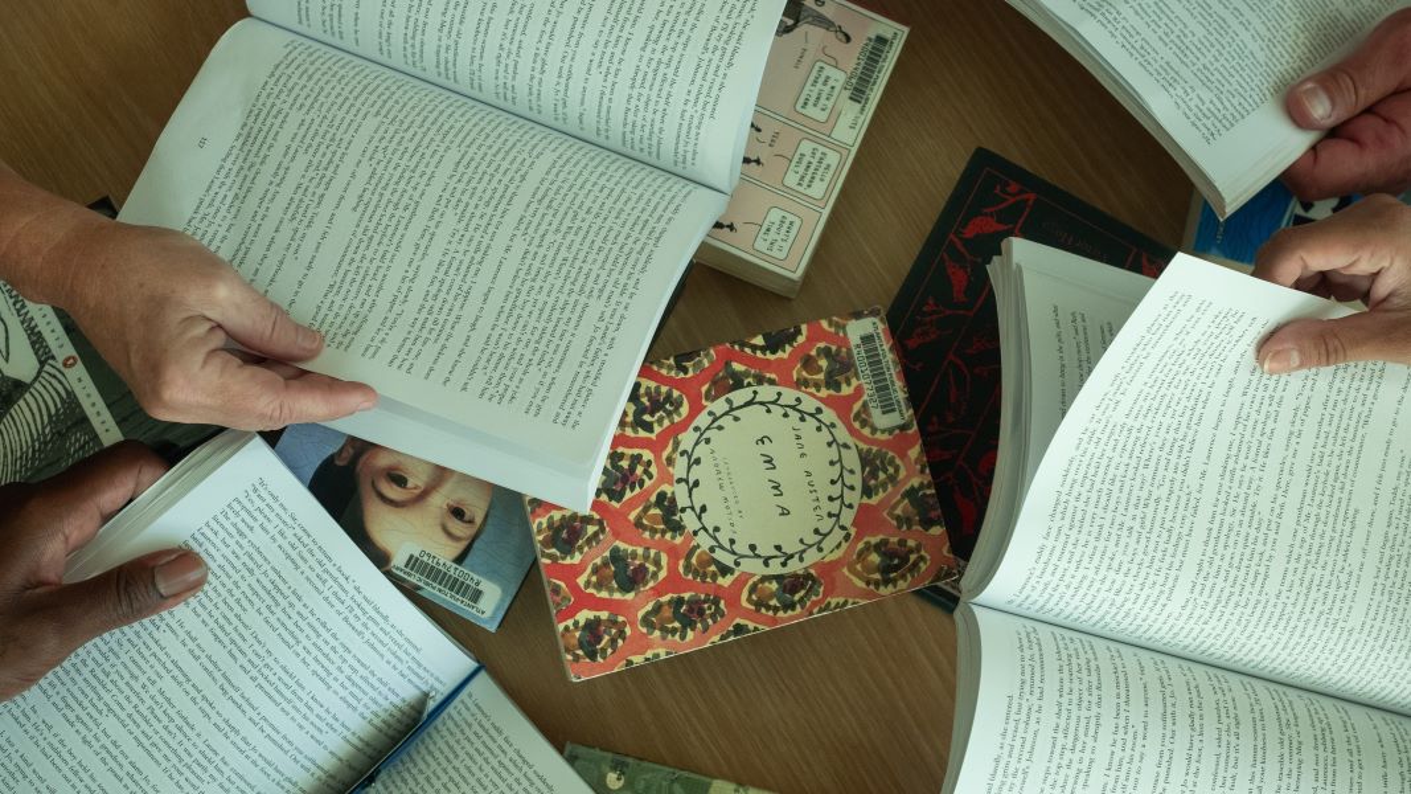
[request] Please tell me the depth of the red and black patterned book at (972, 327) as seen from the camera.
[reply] 25.1 in
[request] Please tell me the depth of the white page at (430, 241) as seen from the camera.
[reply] 22.6 in
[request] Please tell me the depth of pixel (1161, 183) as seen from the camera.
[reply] 25.5 in
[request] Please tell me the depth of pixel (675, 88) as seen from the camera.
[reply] 22.9 in
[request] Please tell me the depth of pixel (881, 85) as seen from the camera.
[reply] 24.9 in
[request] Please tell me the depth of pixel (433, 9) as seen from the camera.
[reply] 23.0 in
